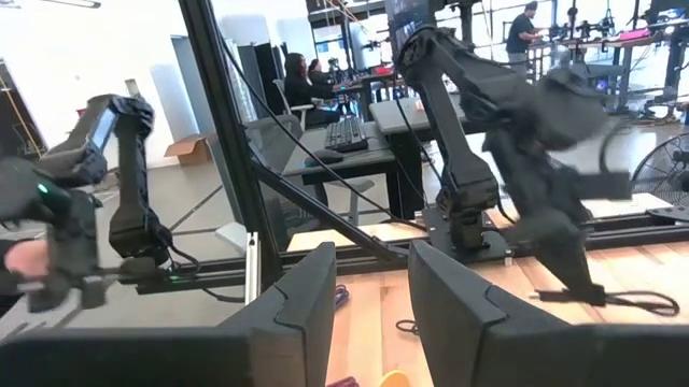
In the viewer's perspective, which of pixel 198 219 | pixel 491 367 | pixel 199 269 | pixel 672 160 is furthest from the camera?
pixel 198 219

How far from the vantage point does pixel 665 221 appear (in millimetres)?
588

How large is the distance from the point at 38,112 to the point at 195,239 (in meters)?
3.581

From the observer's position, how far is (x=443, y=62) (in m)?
0.536

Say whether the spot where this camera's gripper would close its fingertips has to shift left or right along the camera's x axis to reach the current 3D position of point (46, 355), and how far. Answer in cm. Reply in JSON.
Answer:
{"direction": "left", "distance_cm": 4.0}

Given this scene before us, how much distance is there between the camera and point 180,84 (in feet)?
16.811

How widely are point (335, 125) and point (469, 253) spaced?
103.0 centimetres

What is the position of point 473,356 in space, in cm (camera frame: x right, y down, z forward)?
(2.5, 3.1, 6.6)

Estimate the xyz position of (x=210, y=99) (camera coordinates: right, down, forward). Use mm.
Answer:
(-196, -144, 518)

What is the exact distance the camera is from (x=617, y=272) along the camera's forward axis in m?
0.517

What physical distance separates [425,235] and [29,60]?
591.7cm

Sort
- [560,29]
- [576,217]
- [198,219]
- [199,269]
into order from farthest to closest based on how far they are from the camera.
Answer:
[560,29], [198,219], [199,269], [576,217]

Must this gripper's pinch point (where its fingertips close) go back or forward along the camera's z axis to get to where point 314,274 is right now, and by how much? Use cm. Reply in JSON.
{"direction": "back", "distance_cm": 3.1}

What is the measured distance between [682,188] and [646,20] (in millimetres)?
2914

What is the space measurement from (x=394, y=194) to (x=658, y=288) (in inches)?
29.13

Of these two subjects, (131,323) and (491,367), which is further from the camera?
(131,323)

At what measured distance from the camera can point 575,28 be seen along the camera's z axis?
157.21 inches

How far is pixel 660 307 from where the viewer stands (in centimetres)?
44.4

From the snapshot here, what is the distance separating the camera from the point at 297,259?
0.676m

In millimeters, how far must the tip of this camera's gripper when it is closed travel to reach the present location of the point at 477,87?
385

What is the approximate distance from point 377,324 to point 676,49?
15.396ft

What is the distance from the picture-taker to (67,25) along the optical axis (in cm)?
447.4

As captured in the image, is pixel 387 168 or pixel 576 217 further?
pixel 387 168

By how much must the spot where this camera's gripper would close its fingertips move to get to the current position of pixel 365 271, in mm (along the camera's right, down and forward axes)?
(32, 118, 516)

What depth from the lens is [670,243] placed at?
1.825 feet

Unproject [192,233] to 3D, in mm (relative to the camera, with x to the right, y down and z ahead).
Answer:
(-1332, 340, 3090)

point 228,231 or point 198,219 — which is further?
point 198,219
